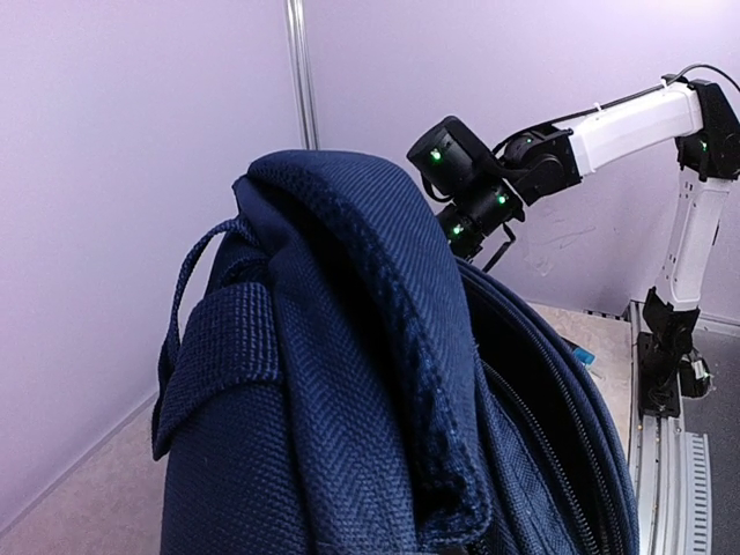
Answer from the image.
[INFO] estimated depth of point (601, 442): 3.1 in
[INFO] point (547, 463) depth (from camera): 3.2 in
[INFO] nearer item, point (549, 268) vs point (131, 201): point (131, 201)
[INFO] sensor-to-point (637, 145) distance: 14.3 in
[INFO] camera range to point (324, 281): 2.9 in
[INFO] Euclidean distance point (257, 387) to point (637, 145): 18.1 in
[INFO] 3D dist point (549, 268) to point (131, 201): 31.1 in
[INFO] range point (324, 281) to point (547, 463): 2.5 in
